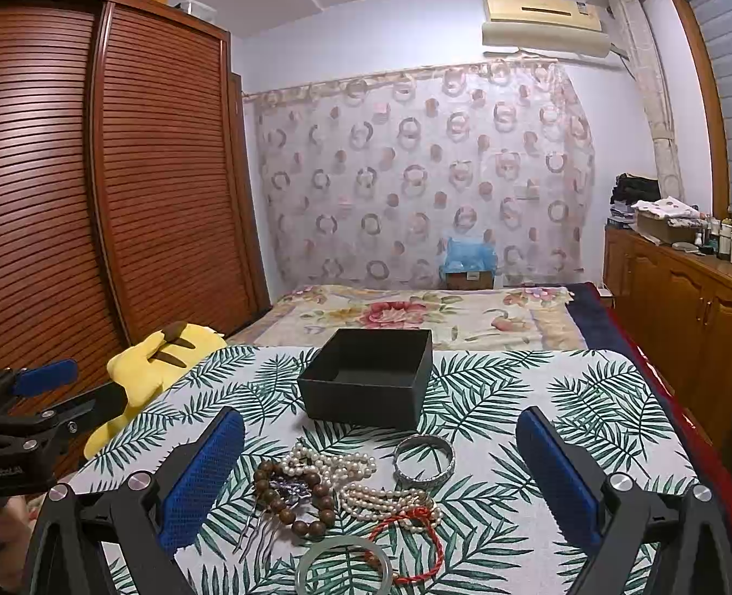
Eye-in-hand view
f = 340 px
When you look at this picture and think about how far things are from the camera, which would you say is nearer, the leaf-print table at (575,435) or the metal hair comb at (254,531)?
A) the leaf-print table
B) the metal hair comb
B
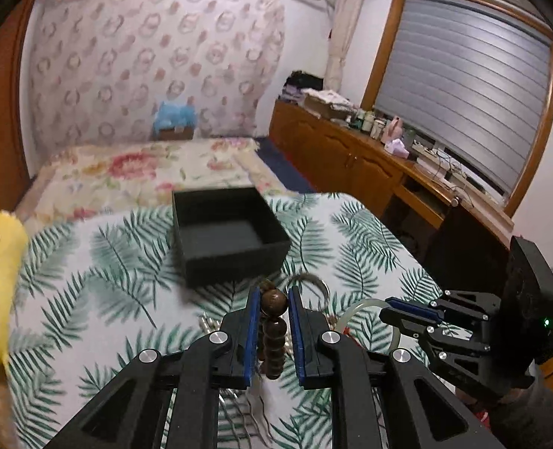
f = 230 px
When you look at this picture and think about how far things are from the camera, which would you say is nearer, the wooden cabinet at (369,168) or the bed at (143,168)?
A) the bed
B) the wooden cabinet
A
